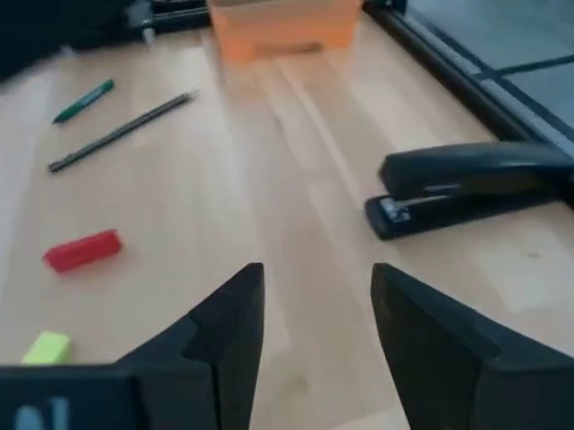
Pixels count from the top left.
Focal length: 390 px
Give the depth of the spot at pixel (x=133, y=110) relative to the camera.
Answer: 41.7 centimetres
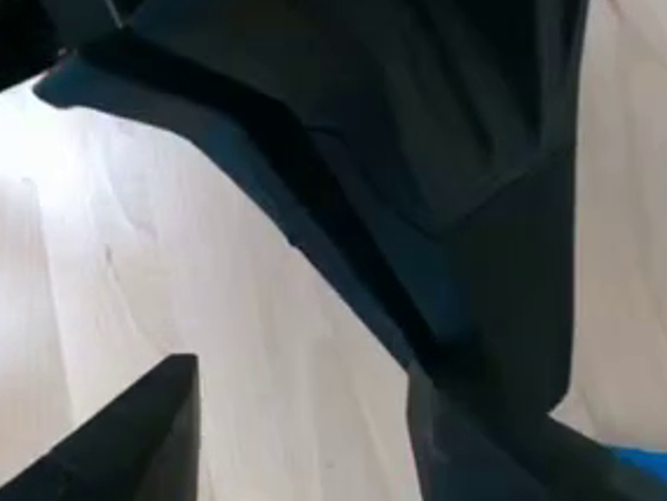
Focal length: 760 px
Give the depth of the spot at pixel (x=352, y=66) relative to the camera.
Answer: 8.1 centimetres
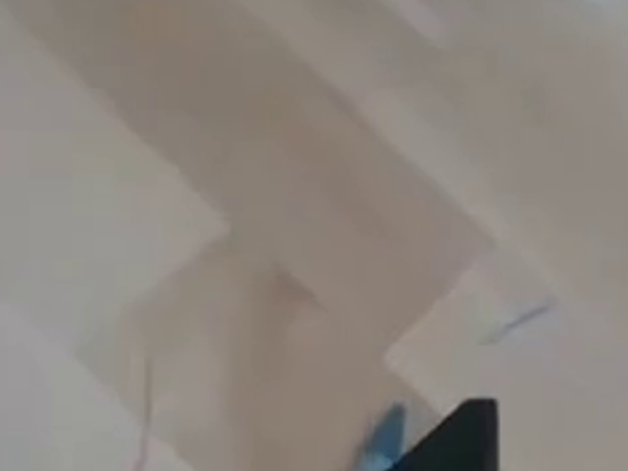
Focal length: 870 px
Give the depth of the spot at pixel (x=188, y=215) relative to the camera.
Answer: 21.9 centimetres
